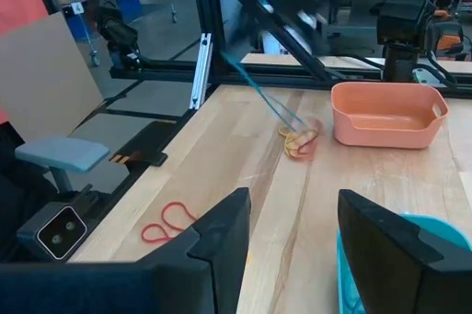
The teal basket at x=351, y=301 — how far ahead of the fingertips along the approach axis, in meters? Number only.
0.095

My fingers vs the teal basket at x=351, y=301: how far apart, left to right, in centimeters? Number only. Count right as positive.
6.1

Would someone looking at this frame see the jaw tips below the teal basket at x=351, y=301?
no

